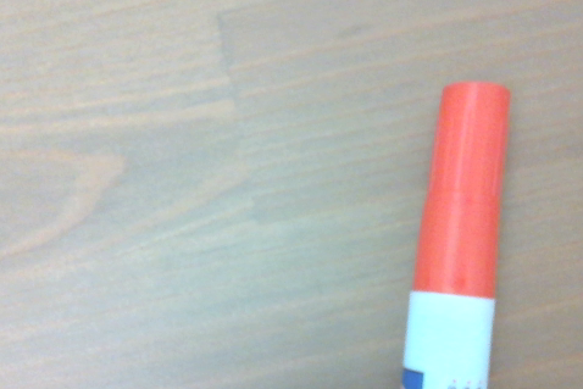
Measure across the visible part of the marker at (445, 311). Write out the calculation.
Actual size ~ 1.5 cm
Edges: (409, 308), (493, 315)
Size in pixels = sqrt((493 - 409)**2 + (315 - 308)**2) = 84 px
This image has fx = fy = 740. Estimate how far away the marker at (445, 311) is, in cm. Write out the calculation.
Distance from the camera = focal length * actual size / size in pixels = 740 * 1.5 / 84 = 13.2 cm
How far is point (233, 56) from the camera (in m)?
0.152
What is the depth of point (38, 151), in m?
0.152
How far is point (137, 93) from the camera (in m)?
0.152
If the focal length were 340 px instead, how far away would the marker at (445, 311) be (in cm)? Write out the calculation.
Distance from the camera = focal length * actual size / size in pixels = 340 * 1.5 / 84 = 6.1 cm
